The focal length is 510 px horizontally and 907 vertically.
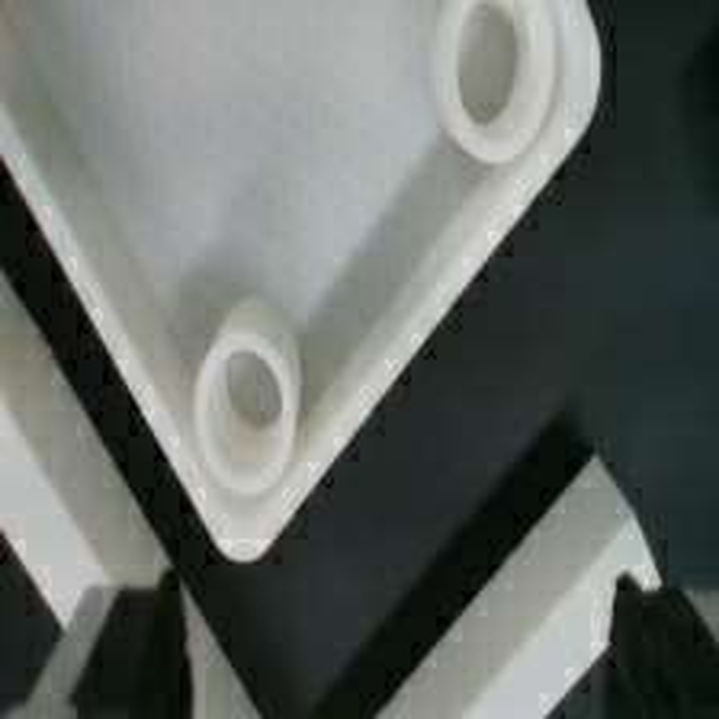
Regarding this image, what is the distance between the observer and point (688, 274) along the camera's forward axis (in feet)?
0.637

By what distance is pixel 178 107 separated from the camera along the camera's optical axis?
0.175 meters

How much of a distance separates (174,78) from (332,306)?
0.070m

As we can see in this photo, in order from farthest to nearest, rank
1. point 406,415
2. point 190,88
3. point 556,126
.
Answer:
1. point 406,415
2. point 190,88
3. point 556,126

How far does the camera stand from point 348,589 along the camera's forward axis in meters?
0.211

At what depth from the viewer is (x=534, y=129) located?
0.149m

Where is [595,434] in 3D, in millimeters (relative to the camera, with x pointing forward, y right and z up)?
(204, 92, -18)

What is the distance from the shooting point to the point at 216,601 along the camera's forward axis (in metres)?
0.209

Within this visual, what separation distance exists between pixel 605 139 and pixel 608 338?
4.3 centimetres

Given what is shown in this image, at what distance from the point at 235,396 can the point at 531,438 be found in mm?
117

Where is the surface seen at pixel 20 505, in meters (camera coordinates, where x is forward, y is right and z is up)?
(0.170, -0.115, -0.029)

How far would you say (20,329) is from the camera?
174 mm

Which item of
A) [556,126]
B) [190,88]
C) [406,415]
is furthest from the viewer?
[406,415]

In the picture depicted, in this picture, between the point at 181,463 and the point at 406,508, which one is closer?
the point at 181,463

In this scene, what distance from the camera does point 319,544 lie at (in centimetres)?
20.7

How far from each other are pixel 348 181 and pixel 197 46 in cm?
5.7

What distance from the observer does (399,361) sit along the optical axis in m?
0.166

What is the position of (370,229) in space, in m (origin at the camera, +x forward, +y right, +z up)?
(0.185, 0.002, 0.026)

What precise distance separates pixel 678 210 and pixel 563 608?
0.094m

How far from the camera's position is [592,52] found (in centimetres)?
14.5

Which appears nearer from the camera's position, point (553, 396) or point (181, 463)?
point (181, 463)

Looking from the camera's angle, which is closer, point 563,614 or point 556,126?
point 556,126

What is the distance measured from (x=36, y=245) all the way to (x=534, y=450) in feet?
0.628
